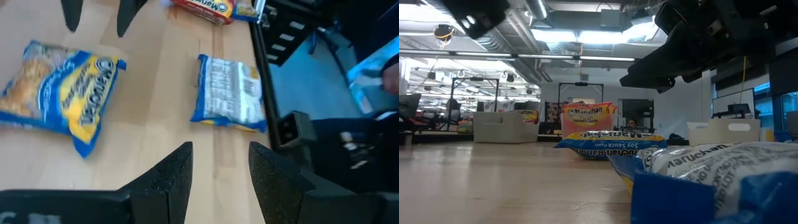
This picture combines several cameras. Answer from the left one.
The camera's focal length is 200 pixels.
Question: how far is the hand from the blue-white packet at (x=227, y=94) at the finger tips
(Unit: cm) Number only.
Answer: 19.9

